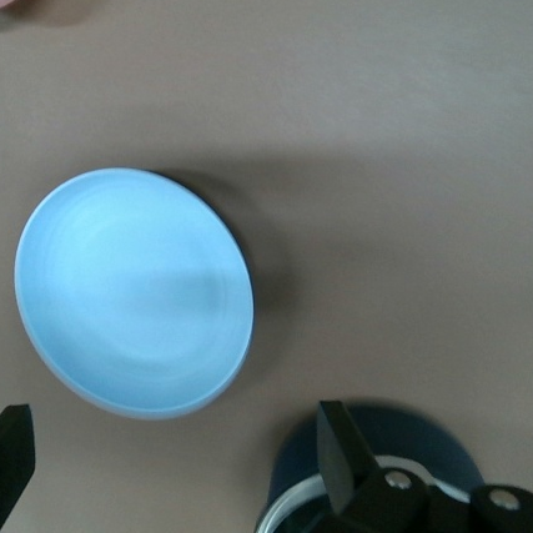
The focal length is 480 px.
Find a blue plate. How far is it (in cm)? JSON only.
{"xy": [134, 288], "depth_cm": 39.6}
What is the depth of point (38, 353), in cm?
43.8
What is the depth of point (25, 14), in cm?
37.6
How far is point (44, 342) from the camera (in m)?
0.404
